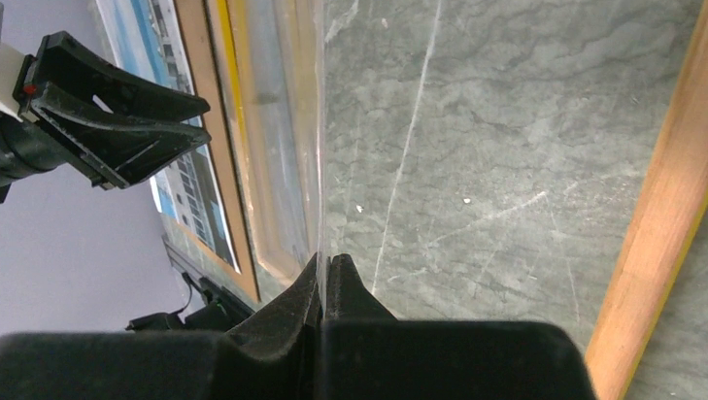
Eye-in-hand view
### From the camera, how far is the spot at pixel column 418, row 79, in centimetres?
I'd estimate 23.1cm.

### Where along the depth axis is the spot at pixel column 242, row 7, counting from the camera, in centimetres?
The camera is 33.4cm from the spot at pixel column 242, row 7.

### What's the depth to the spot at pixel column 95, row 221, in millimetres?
About 769mm from the camera.

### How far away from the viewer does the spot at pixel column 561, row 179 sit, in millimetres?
190mm, roughly.

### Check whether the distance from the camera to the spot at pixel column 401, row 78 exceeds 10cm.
yes

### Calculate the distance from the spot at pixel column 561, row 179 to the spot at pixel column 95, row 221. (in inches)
It comes to 32.1in.

